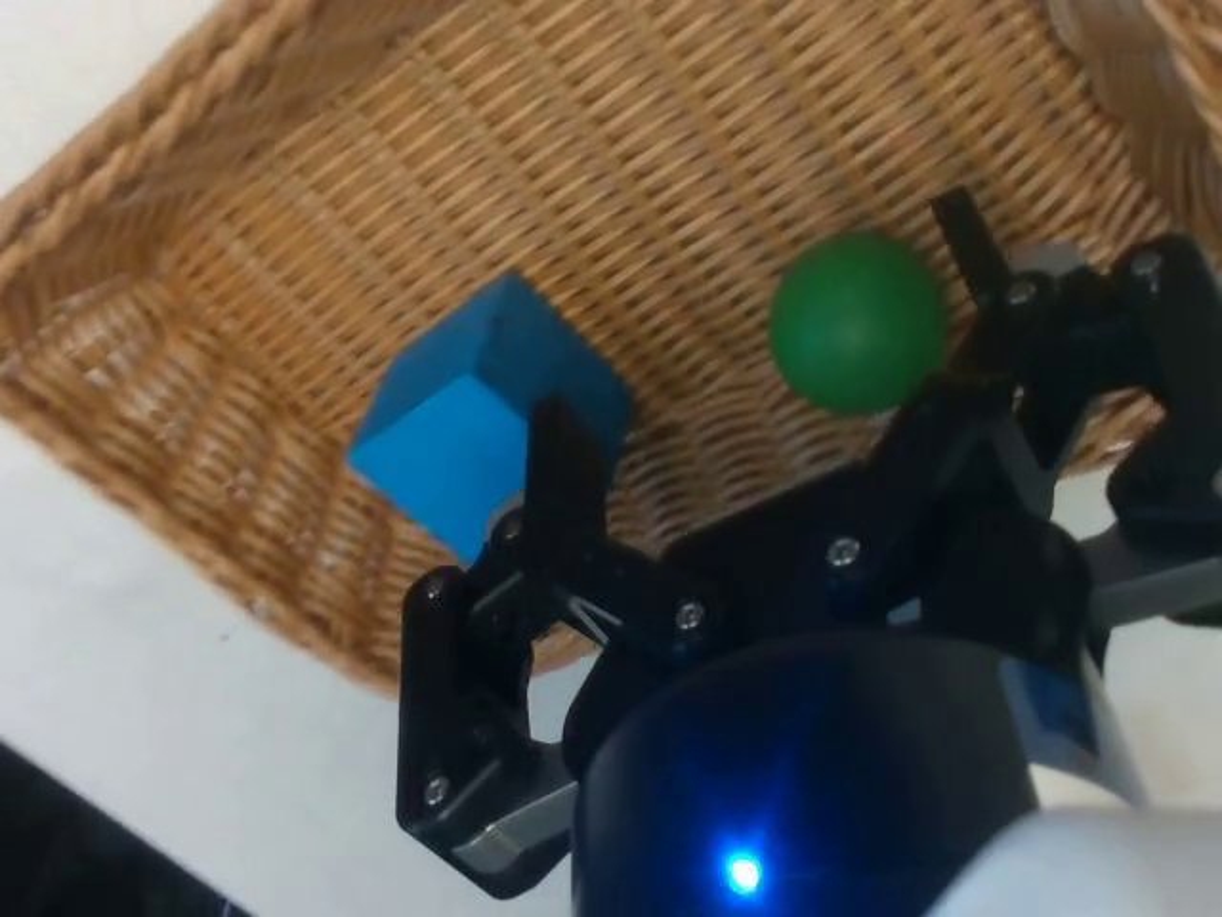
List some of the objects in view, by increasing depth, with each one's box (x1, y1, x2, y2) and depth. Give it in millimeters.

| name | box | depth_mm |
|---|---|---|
| green ball | [769, 233, 949, 415] | 264 |
| blue cube | [349, 275, 632, 562] | 289 |
| brown wicker basket | [0, 0, 1167, 688] | 341 |

